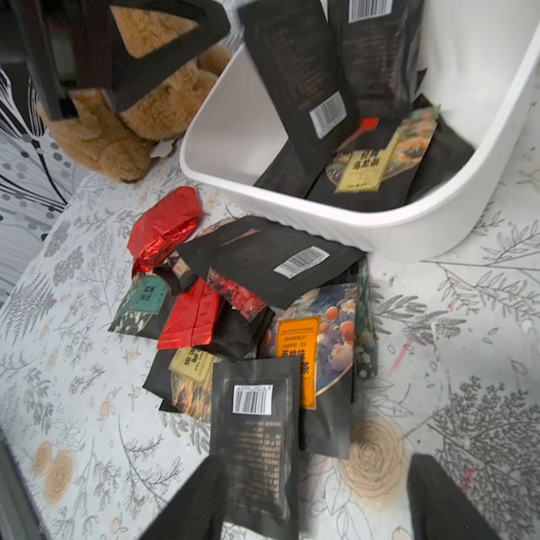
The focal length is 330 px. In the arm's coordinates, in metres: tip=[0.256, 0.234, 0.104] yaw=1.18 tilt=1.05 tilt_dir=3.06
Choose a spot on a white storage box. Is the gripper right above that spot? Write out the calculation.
White storage box: at (486, 32)
Spot straight below the gripper: (402, 479)
Offset right in the image ≈ 0.091 m
Offset up in the image ≈ 0.227 m
Image right, in the arm's axes = (cos(yaw), sin(yaw)) = (cos(1.18), sin(1.18)) = (0.381, 0.925)
Image up, in the arm's axes = (-sin(yaw), cos(yaw)) = (-0.925, 0.381)
Move = offset right * image right + offset up * image up = 0.091 * (0.381, 0.925) + 0.227 * (-0.925, 0.381) = (-0.175, 0.171) m
Goal = tip + move = (0.256, 0.234) + (-0.175, 0.171) = (0.081, 0.405) m
Length of the move = sqrt((-0.175)^2 + 0.171^2) = 0.245 m
Lined up (within 0.02 m)? 0.245 >= 0.02, so no
